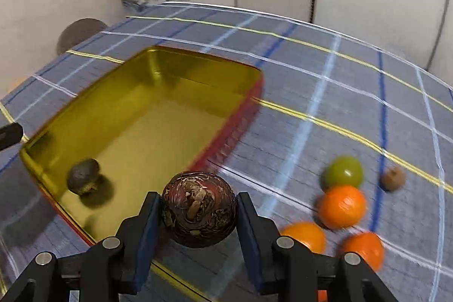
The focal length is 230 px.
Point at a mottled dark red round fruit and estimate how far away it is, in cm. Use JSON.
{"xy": [198, 208], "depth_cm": 10.1}
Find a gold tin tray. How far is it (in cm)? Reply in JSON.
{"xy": [123, 88], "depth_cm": 30.6}
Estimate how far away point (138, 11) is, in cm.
154.2
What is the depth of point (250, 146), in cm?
23.6
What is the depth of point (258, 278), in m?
0.06
